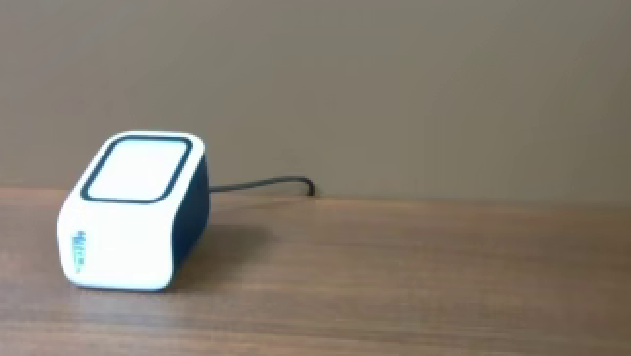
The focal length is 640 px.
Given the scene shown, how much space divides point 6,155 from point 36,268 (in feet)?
0.677

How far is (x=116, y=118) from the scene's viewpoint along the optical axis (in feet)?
2.133

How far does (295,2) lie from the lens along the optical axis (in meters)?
0.572

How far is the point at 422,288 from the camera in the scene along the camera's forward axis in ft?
1.540

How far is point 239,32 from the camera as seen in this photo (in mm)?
592

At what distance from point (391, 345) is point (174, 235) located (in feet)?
0.592

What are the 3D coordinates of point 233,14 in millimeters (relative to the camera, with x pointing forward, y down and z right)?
(587, -145, -71)

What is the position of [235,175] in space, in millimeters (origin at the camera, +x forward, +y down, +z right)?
(650, -2, -77)

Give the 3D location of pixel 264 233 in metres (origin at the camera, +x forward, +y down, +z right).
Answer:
(0.568, 0.050, -0.043)

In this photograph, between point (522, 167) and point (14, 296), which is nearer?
point (14, 296)

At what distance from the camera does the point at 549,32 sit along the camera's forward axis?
1.765ft

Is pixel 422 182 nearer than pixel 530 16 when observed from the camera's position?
No

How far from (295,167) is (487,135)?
189mm

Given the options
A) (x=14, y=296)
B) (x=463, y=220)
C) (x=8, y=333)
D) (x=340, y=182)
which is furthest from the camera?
(x=340, y=182)

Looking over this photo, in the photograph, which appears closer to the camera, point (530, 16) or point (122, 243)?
point (122, 243)

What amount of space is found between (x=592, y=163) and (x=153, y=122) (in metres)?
0.425

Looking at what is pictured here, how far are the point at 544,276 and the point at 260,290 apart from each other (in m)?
0.218

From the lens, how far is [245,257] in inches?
20.93

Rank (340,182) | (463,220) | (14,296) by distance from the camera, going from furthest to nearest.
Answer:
(340,182) > (463,220) > (14,296)

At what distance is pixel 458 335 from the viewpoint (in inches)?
16.20

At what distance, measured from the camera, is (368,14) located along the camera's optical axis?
22.17 inches

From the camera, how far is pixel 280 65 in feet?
1.960

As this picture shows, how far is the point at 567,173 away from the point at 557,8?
15.3 cm
